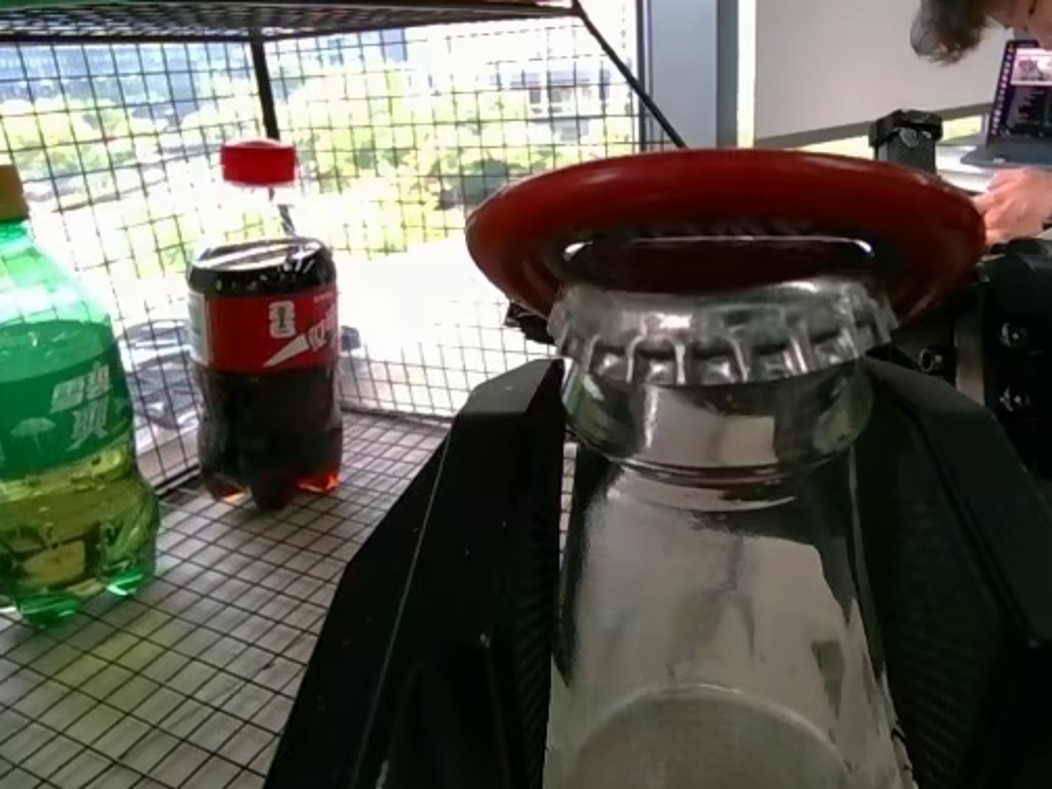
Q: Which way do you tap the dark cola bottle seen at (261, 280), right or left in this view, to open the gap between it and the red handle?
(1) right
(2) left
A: (2)
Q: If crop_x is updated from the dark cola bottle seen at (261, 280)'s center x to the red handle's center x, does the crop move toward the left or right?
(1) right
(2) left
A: (1)
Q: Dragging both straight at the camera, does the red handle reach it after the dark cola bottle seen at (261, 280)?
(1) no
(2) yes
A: (1)
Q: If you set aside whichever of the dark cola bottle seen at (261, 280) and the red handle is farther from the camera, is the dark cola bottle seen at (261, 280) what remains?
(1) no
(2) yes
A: (1)
